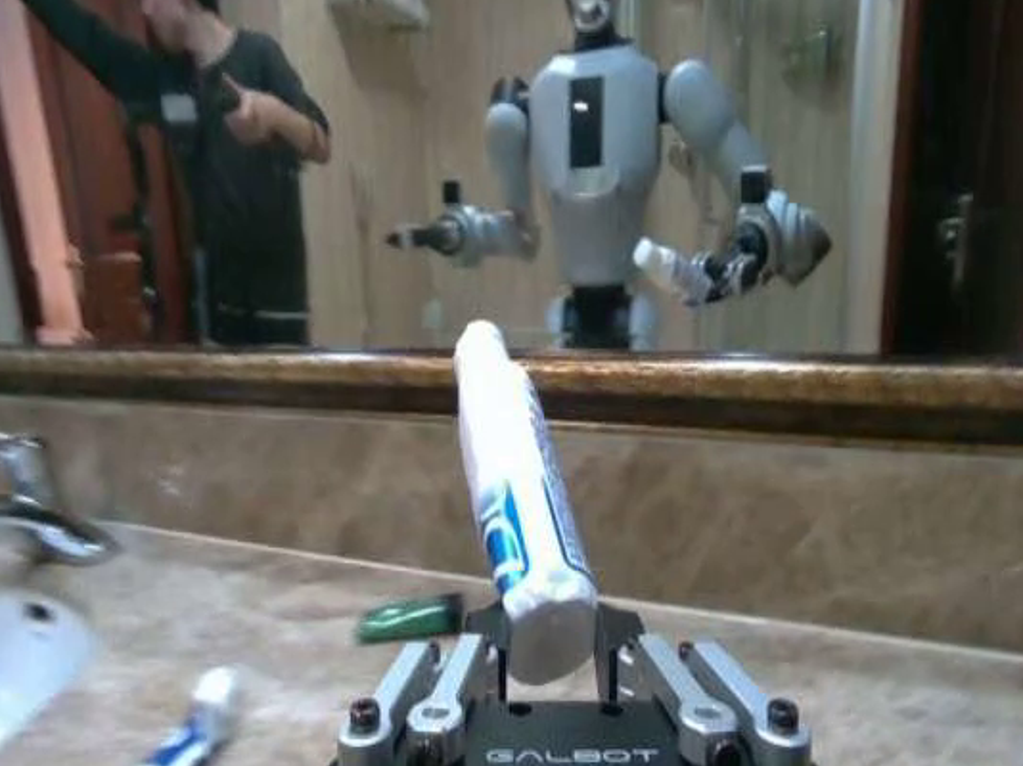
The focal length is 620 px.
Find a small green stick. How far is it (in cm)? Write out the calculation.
Location: (409, 621)
Edge pixels: (357, 628), (463, 613)
Apparent size = √((463 − 357)² + (628 − 613)²) = 107 px
True size ≈ 9.8 cm
Depth = focal length × true size ÷ apparent size = 620 × 9.8 ÷ 107 = 56.8 cm
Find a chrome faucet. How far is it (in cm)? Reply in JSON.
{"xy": [6, 502], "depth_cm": 68.7}
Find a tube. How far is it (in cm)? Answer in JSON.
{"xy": [518, 516], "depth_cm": 21.7}
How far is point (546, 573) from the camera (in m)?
0.198
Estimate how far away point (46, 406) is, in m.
0.815
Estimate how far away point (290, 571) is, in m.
0.684
